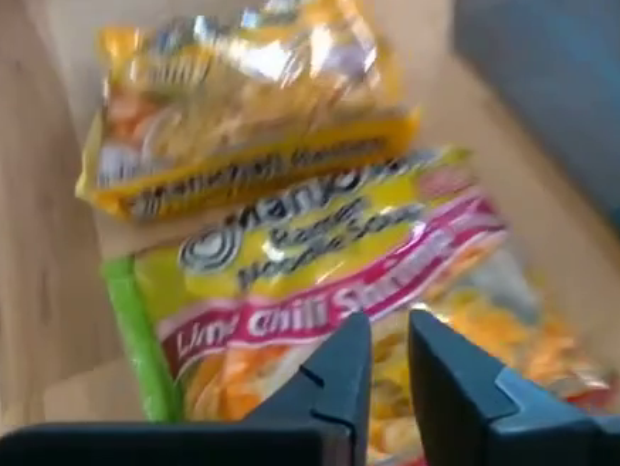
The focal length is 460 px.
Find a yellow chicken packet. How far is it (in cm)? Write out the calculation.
Position in the image: (250, 107)
Edges: (91, 131), (398, 74)
Size in pixels = sqrt((398 - 91)^2 + (131 - 74)^2) = 312 px
Actual size: about 12.4 cm
Distance = focal length * actual size / size in pixels = 460 * 12.4 / 312 = 18.3 cm
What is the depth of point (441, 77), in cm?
22.7
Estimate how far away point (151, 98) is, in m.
0.183
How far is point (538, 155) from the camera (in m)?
0.203
